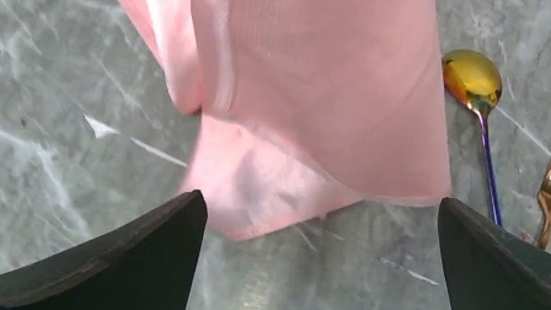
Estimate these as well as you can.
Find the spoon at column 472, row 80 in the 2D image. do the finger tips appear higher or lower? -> lower
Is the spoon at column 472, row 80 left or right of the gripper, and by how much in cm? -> right 9.4 cm
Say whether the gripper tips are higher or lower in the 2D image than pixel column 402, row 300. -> higher
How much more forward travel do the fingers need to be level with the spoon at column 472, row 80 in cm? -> 16.3 cm
